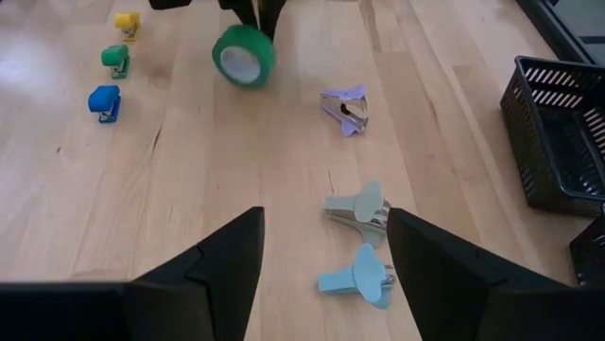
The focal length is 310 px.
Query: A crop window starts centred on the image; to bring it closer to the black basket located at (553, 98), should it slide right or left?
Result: right
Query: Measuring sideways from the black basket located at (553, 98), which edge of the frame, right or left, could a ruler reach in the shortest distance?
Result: right
